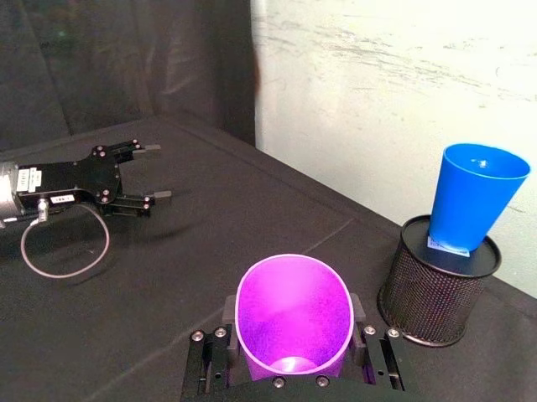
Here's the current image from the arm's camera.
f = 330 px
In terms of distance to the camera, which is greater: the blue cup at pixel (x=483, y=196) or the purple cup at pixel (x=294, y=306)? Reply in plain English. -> The blue cup is deeper.
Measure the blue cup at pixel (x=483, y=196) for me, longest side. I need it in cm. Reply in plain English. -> I'd guess 9.4 cm.
